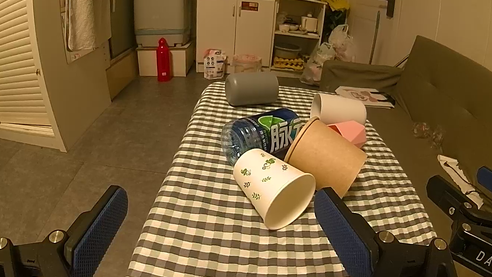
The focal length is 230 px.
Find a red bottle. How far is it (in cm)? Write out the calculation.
Pixel: (164, 56)
Opposite edges: (162, 37), (164, 81)
Apparent span = sqrt((164 - 162)^2 + (81 - 37)^2) = 44 px
Actual span: about 38.4 cm
Distance = focal length * actual span / apparent span = 230 * 38.4 / 44 = 200.7 cm
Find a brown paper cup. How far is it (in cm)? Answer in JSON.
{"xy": [317, 151], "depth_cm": 23.7}
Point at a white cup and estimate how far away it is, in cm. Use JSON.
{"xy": [280, 191], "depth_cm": 20.0}
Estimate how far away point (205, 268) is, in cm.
18.7
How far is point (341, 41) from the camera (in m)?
1.853
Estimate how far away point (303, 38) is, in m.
2.091
